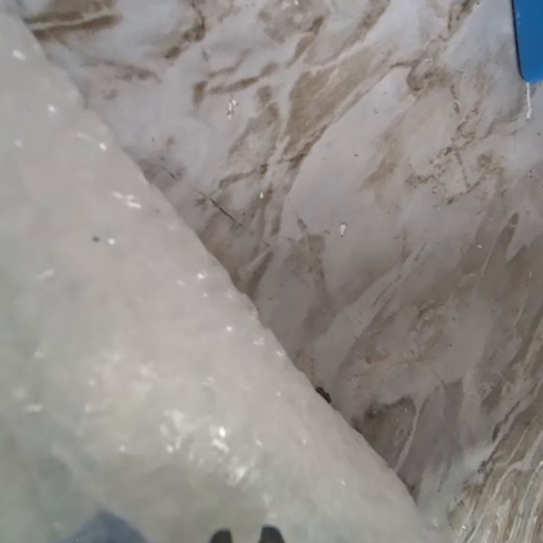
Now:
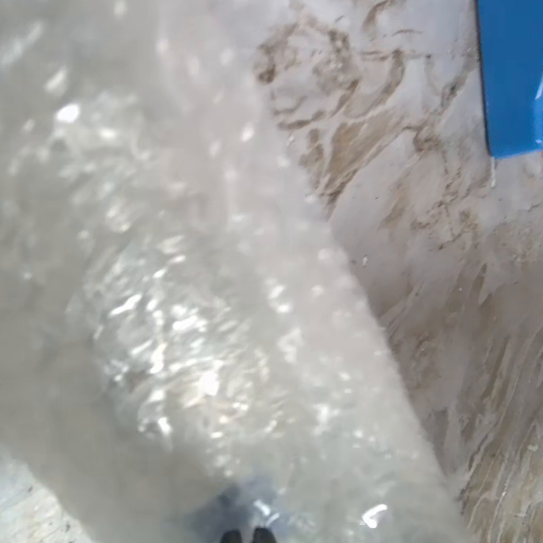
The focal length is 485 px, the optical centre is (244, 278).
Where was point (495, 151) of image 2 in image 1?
[529, 75]
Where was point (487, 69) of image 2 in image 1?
out of view
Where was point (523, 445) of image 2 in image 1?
out of view
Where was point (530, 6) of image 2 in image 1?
out of view
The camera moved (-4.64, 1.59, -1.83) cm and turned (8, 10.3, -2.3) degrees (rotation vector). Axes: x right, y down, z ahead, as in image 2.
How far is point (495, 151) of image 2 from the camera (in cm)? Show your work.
In image 1: (529, 75)
Lens distortion: small, but non-square pixels can throw off triangulation
Depth by eye: about 25.3 cm
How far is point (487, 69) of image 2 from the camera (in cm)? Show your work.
In image 1: out of view, so can't triangulate
Depth by eye: about 24.2 cm
